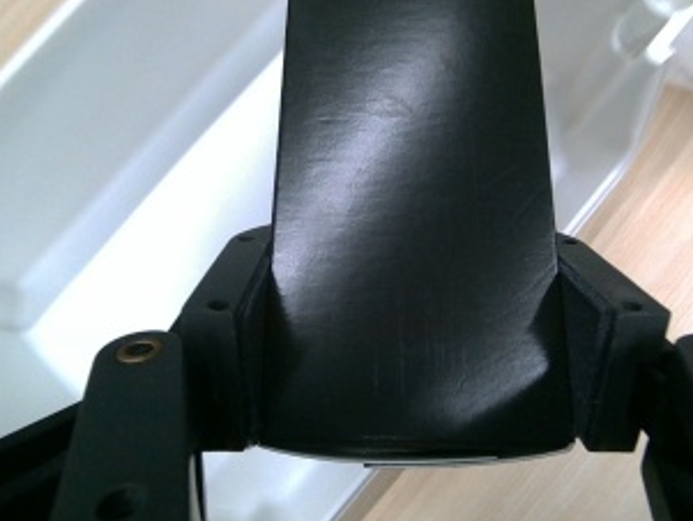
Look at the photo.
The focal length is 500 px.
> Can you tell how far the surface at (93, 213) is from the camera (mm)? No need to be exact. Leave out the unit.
272
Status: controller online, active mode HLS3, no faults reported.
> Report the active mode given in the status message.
HLS3
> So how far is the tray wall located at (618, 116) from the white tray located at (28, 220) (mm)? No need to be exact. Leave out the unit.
292
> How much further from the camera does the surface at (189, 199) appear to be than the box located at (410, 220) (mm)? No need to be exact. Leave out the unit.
170
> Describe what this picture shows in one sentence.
A black gripper holds a glossy black, flat-faced object above a whitish plastic tray on a light wood-look surface.
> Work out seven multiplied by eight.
Seven multiplied by eight is 56.
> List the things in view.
Gripper jaws, glossy black object, whitish tray, wood-look surface
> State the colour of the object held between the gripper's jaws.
The held object is black.
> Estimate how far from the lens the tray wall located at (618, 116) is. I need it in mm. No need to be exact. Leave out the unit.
236
